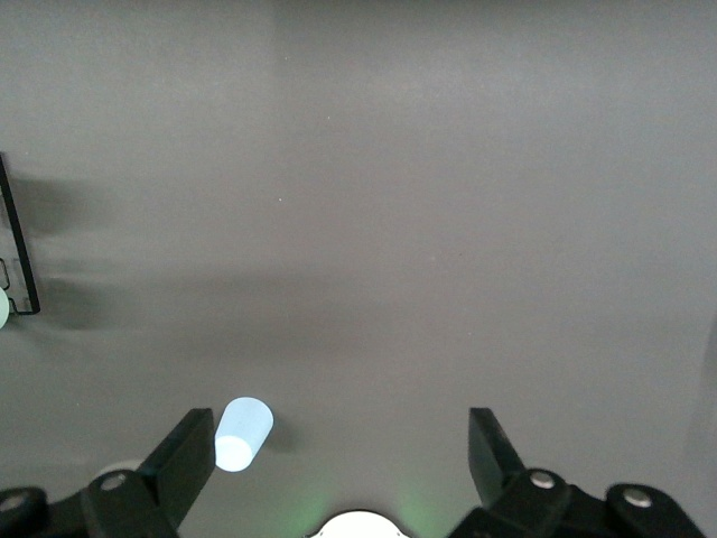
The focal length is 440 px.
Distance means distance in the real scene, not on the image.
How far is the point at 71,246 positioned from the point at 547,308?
66.4 cm

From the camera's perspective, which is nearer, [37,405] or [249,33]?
[249,33]

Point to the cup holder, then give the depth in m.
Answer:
(20, 252), 0.595 m

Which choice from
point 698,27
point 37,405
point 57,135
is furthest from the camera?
point 37,405

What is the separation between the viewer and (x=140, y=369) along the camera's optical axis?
643 mm

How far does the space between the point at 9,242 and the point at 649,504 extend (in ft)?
2.448

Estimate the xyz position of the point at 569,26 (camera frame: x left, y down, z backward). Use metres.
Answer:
(-0.244, -0.286, -0.503)

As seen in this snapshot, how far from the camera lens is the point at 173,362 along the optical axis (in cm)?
63.8

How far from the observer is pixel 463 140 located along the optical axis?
541 mm

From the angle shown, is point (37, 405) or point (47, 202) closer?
point (47, 202)

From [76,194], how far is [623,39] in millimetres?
712

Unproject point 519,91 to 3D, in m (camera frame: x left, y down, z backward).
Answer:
(-0.192, -0.218, -0.524)

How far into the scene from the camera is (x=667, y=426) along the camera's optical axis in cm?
64.8

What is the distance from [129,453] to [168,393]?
0.134m

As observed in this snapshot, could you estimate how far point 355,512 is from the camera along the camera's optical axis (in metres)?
0.704

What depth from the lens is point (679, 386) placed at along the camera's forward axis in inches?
24.77

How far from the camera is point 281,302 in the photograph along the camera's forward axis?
23.94 inches

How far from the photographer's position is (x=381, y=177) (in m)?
0.557
